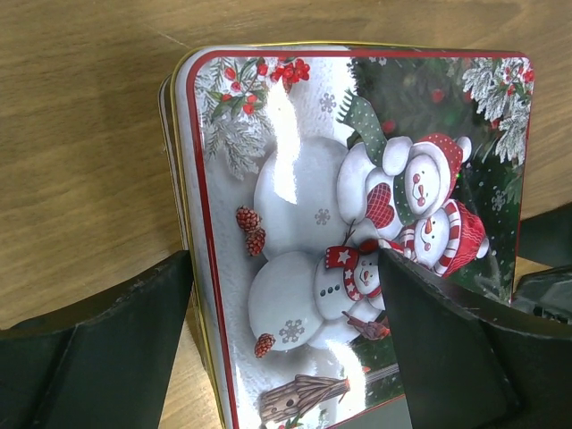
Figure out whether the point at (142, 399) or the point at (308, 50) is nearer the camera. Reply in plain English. The point at (142, 399).
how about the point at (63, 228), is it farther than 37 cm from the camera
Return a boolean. False
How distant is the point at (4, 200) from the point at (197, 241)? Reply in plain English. About 8.5 cm.
